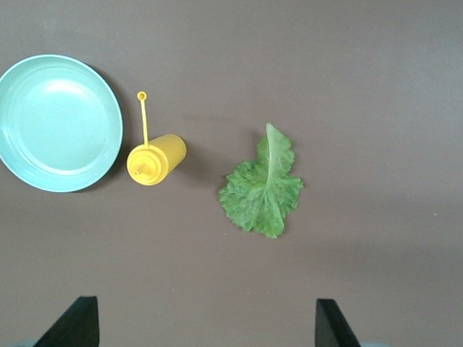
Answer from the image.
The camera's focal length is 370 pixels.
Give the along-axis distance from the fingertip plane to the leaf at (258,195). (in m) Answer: approximately 0.385 meters
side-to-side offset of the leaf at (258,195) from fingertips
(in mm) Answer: right by 50 millimeters
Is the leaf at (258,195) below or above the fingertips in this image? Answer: above
